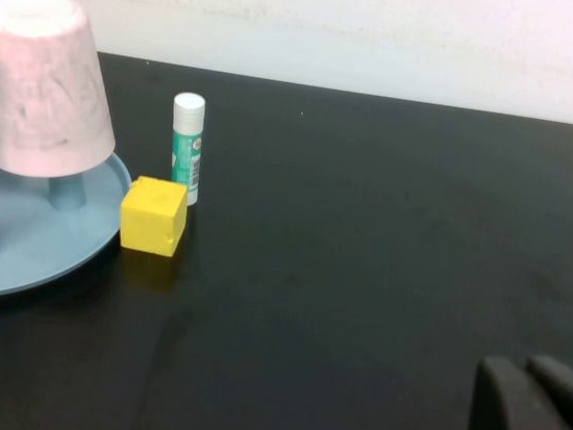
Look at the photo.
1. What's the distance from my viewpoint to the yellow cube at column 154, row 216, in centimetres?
36.3 cm
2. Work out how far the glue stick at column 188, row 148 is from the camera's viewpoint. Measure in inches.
15.5 in
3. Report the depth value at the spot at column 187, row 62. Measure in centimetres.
56.6 cm
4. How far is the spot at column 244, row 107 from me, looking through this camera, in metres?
0.525 m
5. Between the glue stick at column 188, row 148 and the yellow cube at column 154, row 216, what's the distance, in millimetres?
55 mm
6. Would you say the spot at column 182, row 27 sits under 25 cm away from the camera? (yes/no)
no
